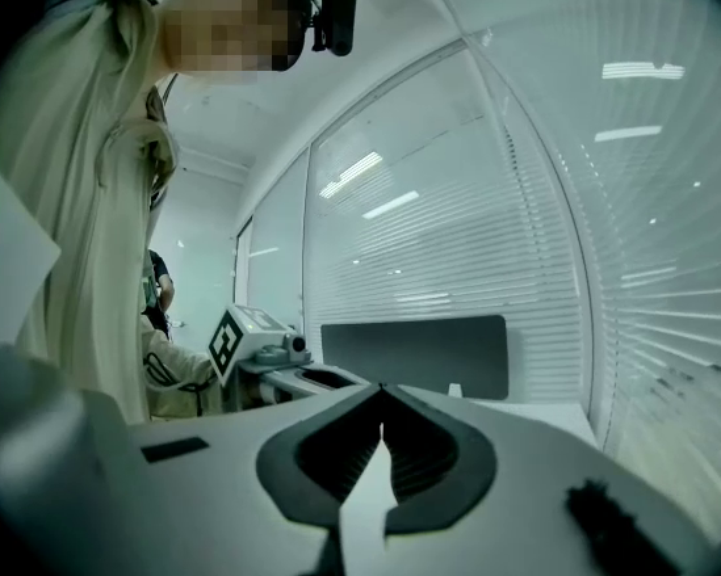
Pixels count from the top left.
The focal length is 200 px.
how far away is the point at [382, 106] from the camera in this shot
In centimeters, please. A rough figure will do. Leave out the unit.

91

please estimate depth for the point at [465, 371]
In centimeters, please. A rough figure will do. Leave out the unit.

51

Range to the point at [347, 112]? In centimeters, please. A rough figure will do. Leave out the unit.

114

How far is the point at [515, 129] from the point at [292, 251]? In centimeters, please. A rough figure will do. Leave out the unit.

139

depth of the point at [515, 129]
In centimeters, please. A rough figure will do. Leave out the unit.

47

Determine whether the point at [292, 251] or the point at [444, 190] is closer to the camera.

point at [444, 190]

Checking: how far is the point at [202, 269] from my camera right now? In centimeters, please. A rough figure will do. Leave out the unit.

252

